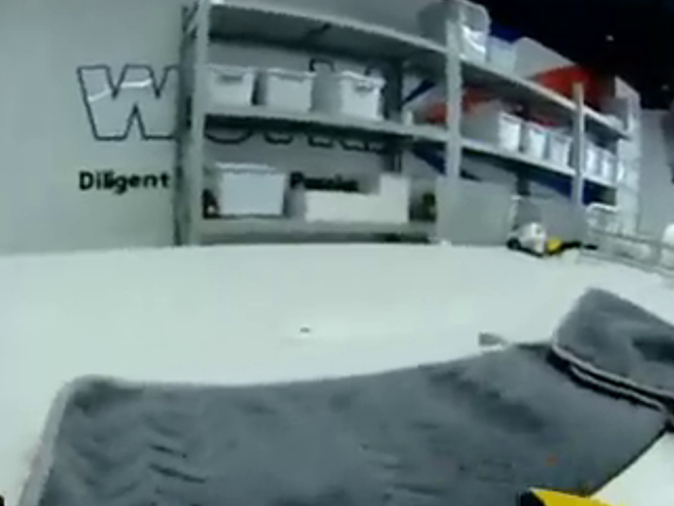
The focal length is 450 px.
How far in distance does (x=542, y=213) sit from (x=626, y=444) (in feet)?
10.571

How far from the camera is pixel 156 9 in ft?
7.403

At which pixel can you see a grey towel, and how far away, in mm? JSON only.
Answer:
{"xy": [313, 488], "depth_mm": 171}

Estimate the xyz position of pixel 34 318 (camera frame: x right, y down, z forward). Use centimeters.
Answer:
(-31.7, 6.3, 38.9)

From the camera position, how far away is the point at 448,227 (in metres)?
2.345

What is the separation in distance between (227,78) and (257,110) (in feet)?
0.745

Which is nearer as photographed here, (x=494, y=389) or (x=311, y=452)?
(x=311, y=452)

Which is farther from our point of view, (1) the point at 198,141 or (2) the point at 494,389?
(1) the point at 198,141

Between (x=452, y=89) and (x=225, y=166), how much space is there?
142.6 cm

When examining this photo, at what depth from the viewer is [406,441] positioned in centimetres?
22.3

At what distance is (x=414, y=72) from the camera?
3158mm

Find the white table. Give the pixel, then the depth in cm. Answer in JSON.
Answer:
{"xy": [208, 294], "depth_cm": 53.7}

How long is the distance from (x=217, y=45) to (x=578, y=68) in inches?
158.30

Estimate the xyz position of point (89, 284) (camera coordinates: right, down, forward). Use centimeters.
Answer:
(-34.2, 3.8, 55.0)

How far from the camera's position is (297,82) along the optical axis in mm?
2240

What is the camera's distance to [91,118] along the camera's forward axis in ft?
7.110

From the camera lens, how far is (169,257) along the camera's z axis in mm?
791

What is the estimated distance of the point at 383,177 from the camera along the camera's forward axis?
2.662 meters

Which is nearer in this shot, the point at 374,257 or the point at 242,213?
the point at 374,257
